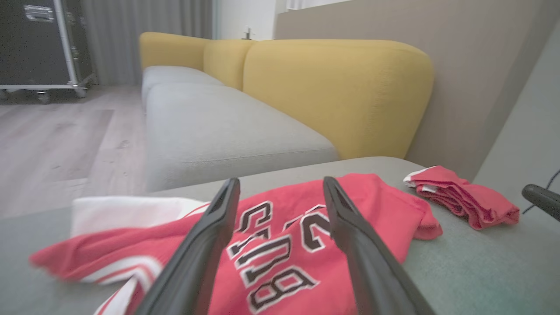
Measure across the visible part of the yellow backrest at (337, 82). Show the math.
Real size ≈ 42.5 cm
Opposite edges: (337, 40), (337, 151)
Size in the image = 151 - 40 = 111 px
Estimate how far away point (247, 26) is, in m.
2.013
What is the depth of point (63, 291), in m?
0.162
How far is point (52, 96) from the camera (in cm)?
189.6
